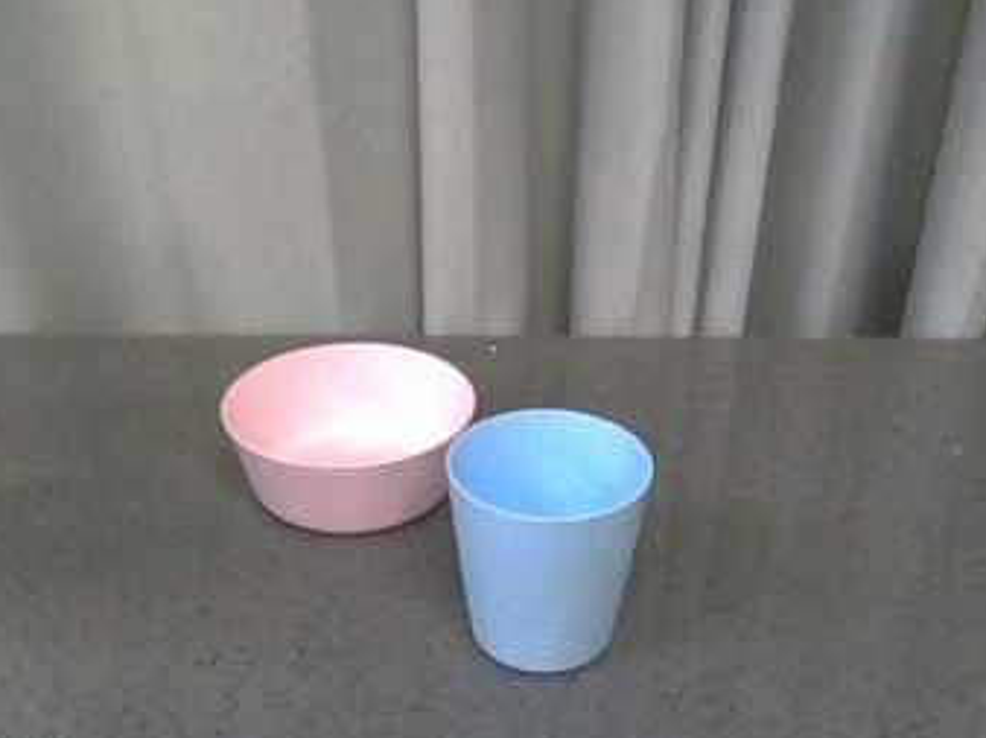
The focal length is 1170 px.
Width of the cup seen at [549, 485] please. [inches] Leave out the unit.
2.6

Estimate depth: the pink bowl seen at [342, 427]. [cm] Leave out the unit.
61.0

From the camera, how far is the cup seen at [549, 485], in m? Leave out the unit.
0.478

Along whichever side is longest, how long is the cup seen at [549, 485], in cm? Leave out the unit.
10.5

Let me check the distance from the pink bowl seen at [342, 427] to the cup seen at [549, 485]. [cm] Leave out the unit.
16.7

